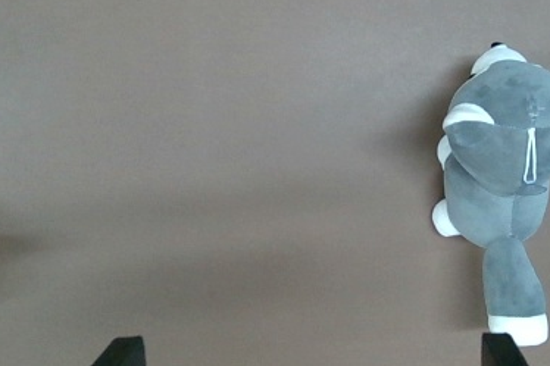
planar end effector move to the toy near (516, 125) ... Right 15 cm and up 3 cm.
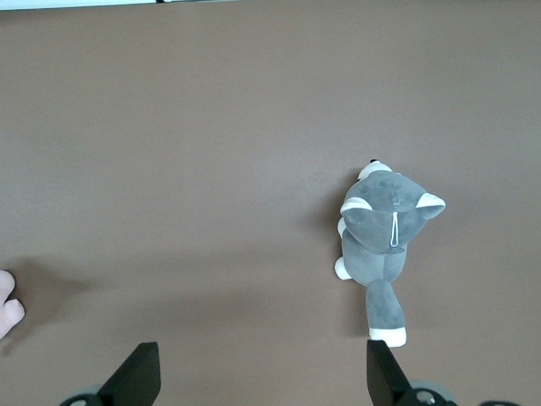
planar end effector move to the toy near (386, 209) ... Right 14 cm and up 4 cm.
